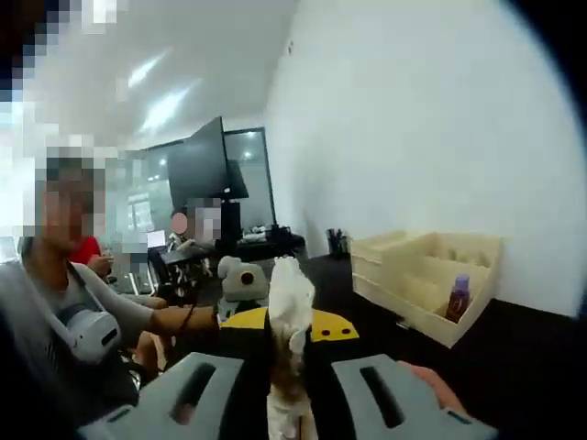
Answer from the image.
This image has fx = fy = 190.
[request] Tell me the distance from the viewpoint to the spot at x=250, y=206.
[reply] 271.9 cm
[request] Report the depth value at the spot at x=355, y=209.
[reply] 82.6 cm
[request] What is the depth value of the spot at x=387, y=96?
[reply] 47.9 cm
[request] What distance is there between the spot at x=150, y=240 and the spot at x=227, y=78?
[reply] 219.8 cm
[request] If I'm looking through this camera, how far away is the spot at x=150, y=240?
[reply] 210.1 cm
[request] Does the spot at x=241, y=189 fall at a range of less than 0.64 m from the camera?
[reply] no
